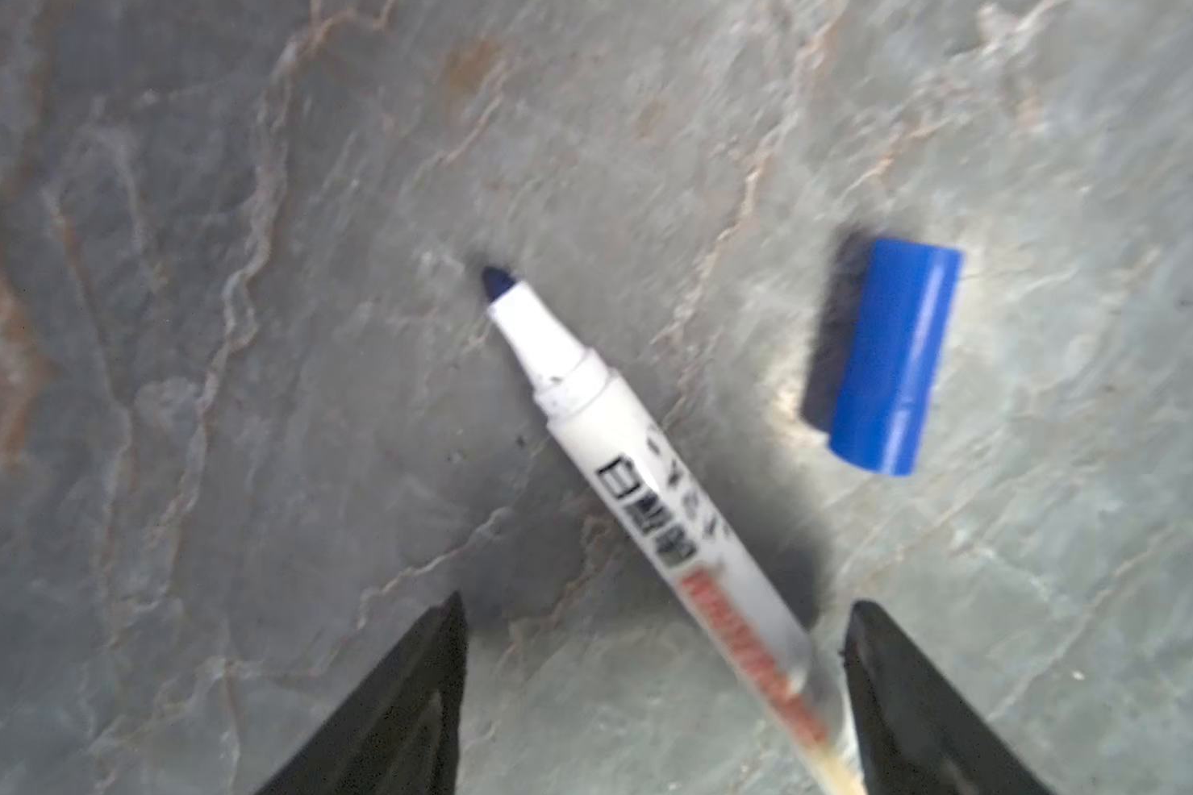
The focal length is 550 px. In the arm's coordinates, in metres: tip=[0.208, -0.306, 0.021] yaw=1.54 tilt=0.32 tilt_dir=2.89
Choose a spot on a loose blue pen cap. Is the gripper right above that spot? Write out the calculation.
Loose blue pen cap: at (883, 355)
Spot straight below the gripper: (632, 615)
Gap right in the picture ≈ 0.038 m
Gap up in the picture ≈ 0.049 m
Picture right, in the arm's axes = (cos(yaw), sin(yaw)) = (cos(1.54), sin(1.54)) = (0.031, 1.000)
Picture up, in the arm's axes = (-sin(yaw), cos(yaw)) = (-1.000, 0.031)
Move = gap right × picture right + gap up × picture up = 0.038 × (0.031, 1.000) + 0.049 × (-1.000, 0.031) = (-0.048, 0.040) m
New position = tip + move = (0.208, -0.306) + (-0.048, 0.040) = (0.160, -0.266) m
Length of the move = √((-0.048)² + 0.040²) = 0.062 m
Lined up (within 0.02 m)? 0.062 ≥ 0.02, so no
